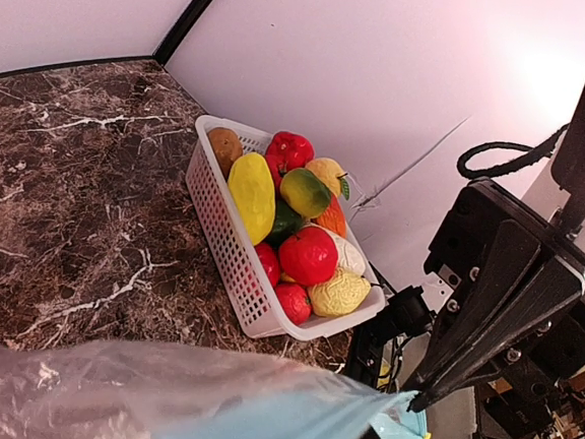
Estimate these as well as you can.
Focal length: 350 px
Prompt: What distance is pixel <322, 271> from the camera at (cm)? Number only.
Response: 43.3

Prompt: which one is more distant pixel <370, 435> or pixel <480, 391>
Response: pixel <480, 391>

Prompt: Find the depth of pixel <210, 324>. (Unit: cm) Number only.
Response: 41.2

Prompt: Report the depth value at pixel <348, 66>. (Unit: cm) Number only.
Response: 67.1

